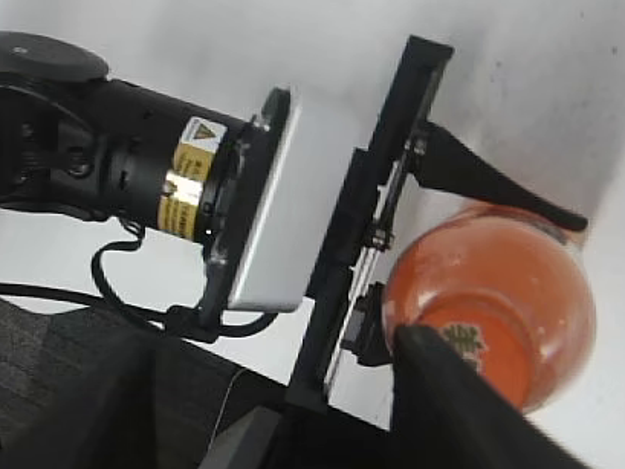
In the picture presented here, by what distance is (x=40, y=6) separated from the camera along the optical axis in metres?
0.497

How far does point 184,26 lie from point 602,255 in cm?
28.0

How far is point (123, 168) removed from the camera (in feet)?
0.993

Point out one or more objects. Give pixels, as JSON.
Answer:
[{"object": "bottle", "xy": [492, 307]}]

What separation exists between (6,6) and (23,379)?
109.6 cm

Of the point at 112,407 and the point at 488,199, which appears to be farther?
the point at 488,199

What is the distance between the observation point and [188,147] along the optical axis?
0.302 m

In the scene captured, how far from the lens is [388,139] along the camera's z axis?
0.990 ft

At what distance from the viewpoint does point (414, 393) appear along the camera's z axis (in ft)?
0.335

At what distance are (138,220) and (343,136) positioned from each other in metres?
0.122

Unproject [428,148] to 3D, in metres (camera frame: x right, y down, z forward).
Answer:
(0.047, -0.035, 0.304)

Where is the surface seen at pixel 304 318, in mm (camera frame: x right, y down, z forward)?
(-5, 50, 444)

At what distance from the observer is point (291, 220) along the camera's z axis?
0.234m

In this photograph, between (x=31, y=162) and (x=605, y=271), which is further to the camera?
(x=605, y=271)

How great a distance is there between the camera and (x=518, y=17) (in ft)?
1.296

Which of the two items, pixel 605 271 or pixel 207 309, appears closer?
pixel 207 309

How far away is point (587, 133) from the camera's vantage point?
38.3 centimetres

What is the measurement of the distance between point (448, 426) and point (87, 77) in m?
0.256
